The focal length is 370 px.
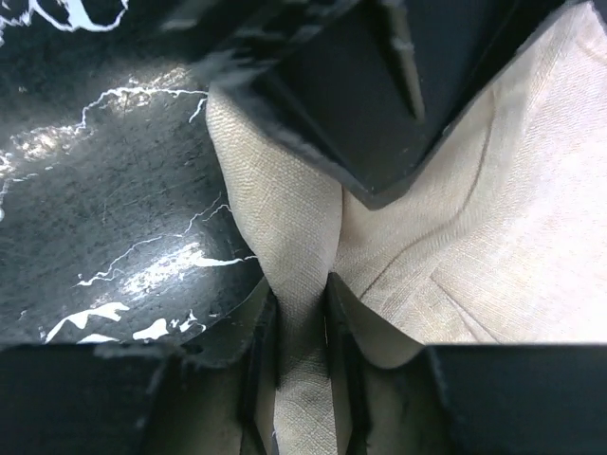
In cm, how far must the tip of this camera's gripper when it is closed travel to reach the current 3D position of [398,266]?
4.3

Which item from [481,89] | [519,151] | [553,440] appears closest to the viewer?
[553,440]

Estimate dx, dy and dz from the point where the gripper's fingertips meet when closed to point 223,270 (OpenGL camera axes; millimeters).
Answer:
(-33, 3, -4)

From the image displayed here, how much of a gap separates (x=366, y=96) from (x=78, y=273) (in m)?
0.132

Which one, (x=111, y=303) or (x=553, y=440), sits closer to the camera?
(x=553, y=440)

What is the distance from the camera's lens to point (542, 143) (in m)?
0.164

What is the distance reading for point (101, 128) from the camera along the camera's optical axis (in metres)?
0.136

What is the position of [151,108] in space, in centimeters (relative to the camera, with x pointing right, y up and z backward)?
(-5.8, 4.6, -13.8)

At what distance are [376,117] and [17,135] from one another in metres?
0.131

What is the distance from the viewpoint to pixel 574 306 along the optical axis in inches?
7.22

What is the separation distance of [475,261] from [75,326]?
17.3 cm

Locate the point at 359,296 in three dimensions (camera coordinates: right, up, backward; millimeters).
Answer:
(22, -28, -159)

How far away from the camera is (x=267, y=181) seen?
0.358ft

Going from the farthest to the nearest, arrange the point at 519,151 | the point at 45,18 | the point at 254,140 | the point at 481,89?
the point at 519,151 > the point at 45,18 > the point at 254,140 > the point at 481,89

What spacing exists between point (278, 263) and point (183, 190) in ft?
0.178

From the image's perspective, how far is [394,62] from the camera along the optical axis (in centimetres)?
6.7

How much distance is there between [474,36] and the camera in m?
0.068

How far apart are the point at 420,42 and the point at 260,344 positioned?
7.3cm

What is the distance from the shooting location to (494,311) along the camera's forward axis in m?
0.175

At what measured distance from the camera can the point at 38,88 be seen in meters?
0.130

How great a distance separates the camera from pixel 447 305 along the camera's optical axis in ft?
0.556

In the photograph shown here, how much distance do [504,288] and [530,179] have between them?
5.2 centimetres

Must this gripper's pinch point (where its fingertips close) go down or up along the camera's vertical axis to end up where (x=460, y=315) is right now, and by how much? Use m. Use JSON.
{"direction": "down", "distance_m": 0.019}

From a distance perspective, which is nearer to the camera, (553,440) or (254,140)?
(553,440)

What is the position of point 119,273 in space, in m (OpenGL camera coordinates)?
(-0.074, -0.017, -0.146)

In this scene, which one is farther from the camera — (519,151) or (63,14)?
(519,151)

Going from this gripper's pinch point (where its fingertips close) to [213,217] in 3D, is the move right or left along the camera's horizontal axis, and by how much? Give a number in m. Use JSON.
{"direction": "left", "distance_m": 0.036}
